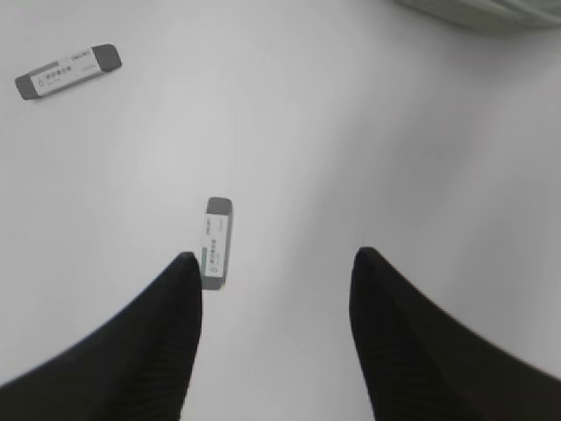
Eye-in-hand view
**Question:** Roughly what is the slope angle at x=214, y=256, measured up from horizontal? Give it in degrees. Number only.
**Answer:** 2

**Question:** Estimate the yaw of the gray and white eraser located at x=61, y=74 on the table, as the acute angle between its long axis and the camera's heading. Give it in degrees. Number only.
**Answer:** 66

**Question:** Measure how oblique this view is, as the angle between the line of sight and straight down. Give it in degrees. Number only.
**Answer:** 14

